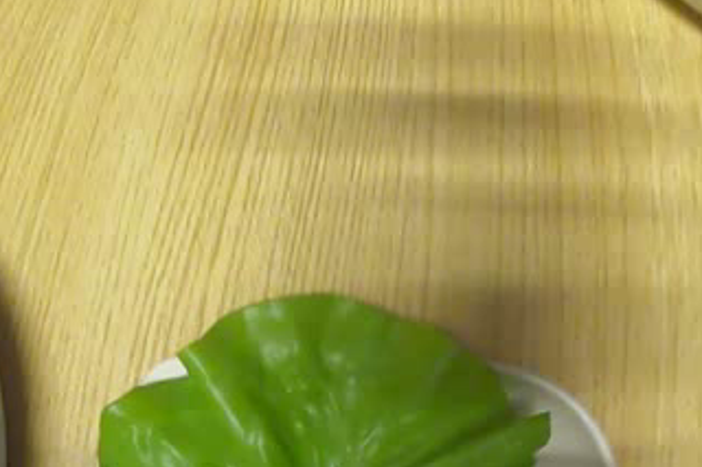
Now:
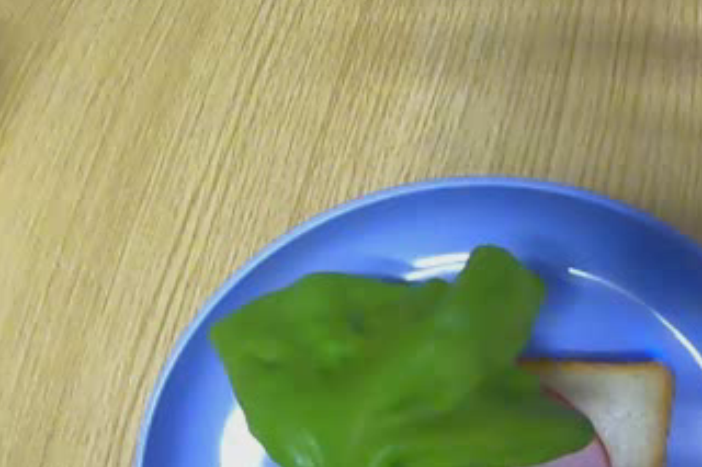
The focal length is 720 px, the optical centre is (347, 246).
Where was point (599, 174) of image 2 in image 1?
out of view
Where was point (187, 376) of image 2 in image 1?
out of view
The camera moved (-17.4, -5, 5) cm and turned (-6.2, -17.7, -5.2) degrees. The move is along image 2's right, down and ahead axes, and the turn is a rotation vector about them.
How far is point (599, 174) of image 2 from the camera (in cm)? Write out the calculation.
In image 1: out of view, so can't triangulate
Depth ≈ 23.6 cm
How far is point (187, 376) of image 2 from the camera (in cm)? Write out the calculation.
In image 1: out of view, so can't triangulate
Depth ≈ 21.8 cm
